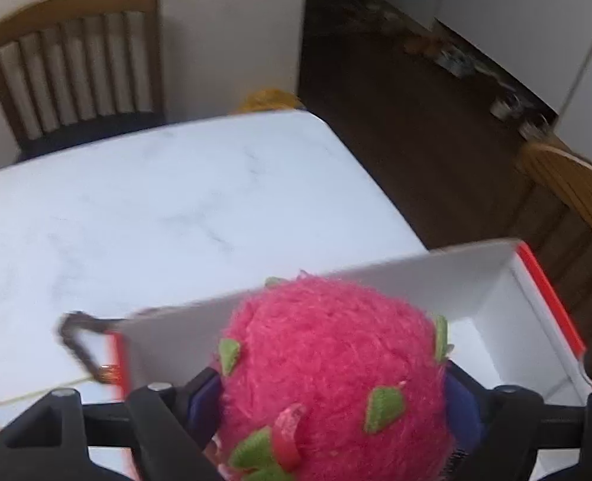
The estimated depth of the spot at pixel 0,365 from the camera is 30.1 cm.
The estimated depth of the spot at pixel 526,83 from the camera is 170.3 cm.
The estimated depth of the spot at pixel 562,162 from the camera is 49.0 cm.
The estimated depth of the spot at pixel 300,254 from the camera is 38.8 cm.
